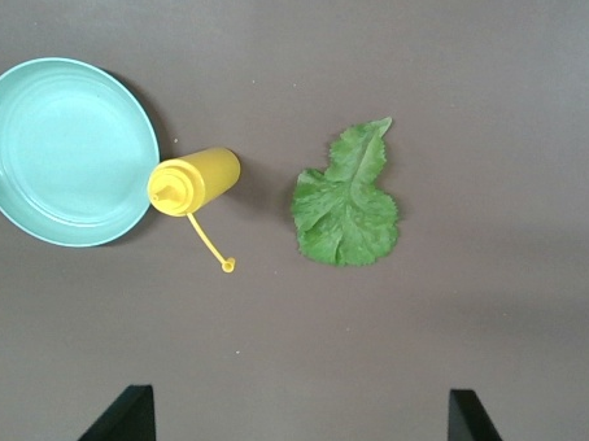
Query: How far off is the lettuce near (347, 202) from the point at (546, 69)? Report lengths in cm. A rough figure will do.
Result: 25 cm
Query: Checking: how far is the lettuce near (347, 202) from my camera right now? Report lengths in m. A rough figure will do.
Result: 0.54 m
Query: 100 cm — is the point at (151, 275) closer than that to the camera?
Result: Yes
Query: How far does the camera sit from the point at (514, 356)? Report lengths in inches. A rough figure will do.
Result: 22 in
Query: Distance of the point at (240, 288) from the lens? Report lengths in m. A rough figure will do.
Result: 0.59 m
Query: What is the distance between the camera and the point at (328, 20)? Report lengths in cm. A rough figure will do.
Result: 50 cm
